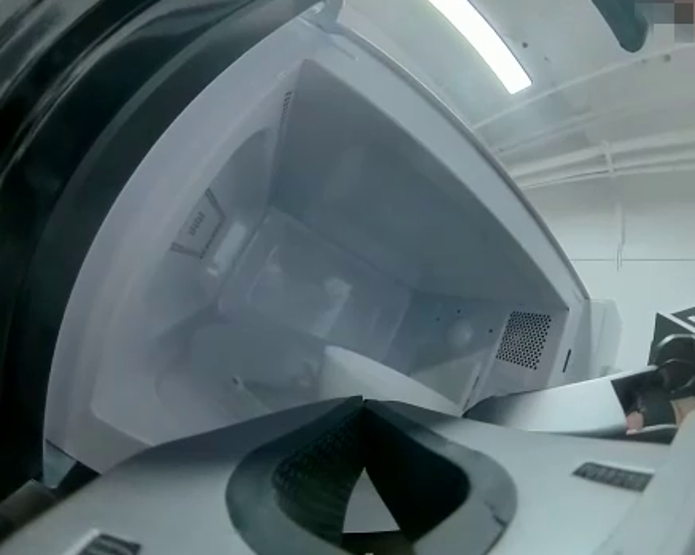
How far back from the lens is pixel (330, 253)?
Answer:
37.3 centimetres
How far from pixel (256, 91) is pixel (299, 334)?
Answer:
32.5 centimetres
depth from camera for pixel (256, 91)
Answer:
8.1 centimetres
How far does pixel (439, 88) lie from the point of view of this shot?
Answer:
204.6 centimetres
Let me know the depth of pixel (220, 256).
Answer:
27.9 centimetres
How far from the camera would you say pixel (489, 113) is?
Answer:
199.1 centimetres
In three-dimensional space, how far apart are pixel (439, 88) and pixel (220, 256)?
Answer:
287.7 centimetres
